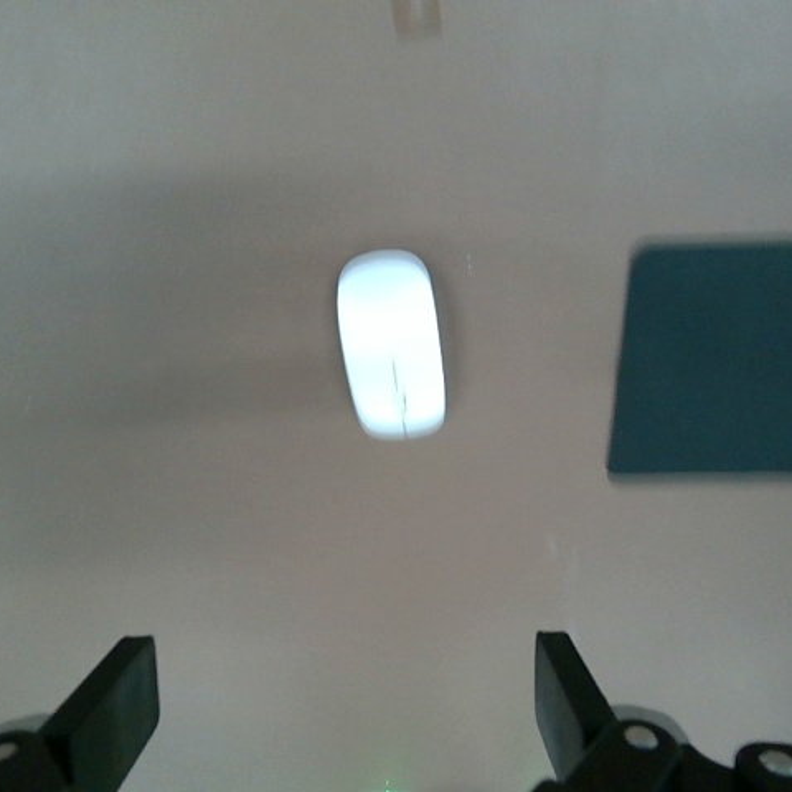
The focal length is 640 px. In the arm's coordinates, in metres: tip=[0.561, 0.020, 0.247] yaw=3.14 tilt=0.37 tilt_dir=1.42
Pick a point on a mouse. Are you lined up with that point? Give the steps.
Mouse: pixel (391, 365)
Spot straight below the gripper: (394, 324)
Offset right in the image ≈ -0.002 m
Offset up in the image ≈ -0.027 m
Image right, in the arm's axes = (cos(yaw), sin(yaw)) = (cos(3.14), sin(3.14)) = (-1.000, 0.002)
Image up, in the arm's axes = (-sin(yaw), cos(yaw)) = (-0.002, -1.000)
Move = offset right × image right + offset up × image up = -0.002 × (-1.000, 0.002) + (-0.027) × (-0.002, -1.000) = (0.002, 0.027) m
Goal = tip + move = (0.561, 0.020) + (0.002, 0.027) = (0.563, 0.047) m
Length of the move = √(0.002² + 0.027²) = 0.027 m
Lined up (within 0.02 m)? 0.027 ≥ 0.02, so no
